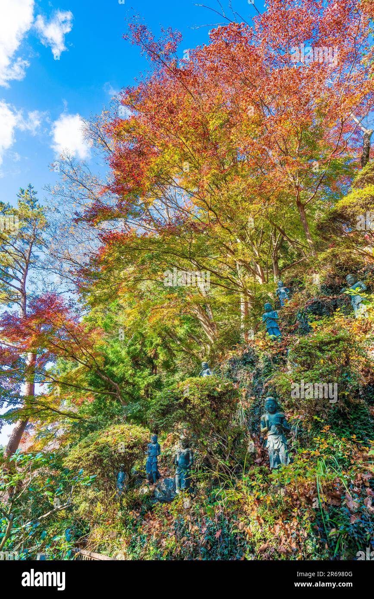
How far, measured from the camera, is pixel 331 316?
7312 millimetres

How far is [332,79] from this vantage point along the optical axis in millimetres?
6906

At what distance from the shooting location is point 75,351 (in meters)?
9.10

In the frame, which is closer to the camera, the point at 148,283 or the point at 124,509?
the point at 124,509

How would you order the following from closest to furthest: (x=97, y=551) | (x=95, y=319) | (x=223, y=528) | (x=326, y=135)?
(x=223, y=528)
(x=97, y=551)
(x=326, y=135)
(x=95, y=319)

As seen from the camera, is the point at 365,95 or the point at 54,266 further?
the point at 54,266

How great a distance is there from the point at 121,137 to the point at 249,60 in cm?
407

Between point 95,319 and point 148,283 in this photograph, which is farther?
point 95,319

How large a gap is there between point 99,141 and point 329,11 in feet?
27.0

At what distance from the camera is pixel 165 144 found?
6.99 m

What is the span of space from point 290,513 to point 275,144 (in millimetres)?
7837

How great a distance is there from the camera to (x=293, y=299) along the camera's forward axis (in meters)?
8.51

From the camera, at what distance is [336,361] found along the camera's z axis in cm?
458

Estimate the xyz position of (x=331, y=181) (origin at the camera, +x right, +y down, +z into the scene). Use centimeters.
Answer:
(510, -415, 978)

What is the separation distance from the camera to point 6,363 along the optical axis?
854 centimetres

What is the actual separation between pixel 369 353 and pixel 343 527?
304 cm

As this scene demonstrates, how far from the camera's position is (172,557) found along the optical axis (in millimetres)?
4309

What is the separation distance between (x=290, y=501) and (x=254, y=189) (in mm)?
6290

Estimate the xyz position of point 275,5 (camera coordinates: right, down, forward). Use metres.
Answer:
(2.17, -7.19, 6.80)

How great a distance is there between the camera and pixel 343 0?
6.54 m

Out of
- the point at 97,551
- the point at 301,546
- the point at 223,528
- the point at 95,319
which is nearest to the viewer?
the point at 301,546

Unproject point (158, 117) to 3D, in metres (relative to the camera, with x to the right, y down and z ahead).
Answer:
(-0.73, -4.59, 7.02)
